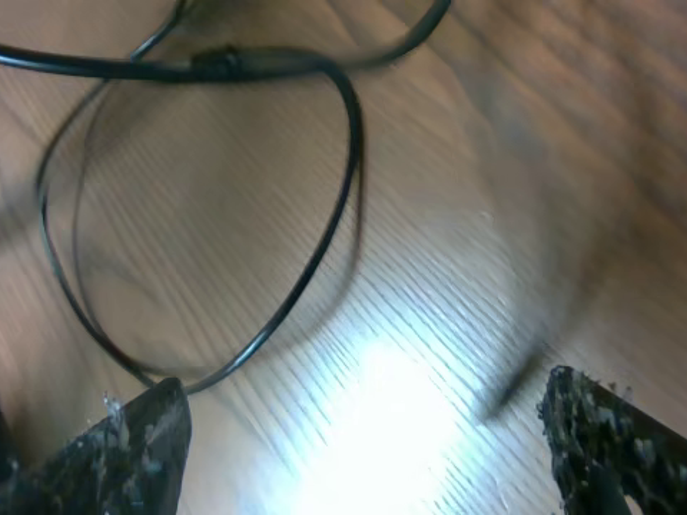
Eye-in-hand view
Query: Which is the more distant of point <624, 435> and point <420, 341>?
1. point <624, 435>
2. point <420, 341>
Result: 2
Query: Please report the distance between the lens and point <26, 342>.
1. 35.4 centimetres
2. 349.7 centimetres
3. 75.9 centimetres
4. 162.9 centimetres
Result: 1
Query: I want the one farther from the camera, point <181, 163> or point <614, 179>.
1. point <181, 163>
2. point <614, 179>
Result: 1
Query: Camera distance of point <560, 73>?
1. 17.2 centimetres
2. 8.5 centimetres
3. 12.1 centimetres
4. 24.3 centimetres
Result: 1
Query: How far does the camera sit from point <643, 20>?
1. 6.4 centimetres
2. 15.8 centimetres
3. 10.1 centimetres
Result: 2
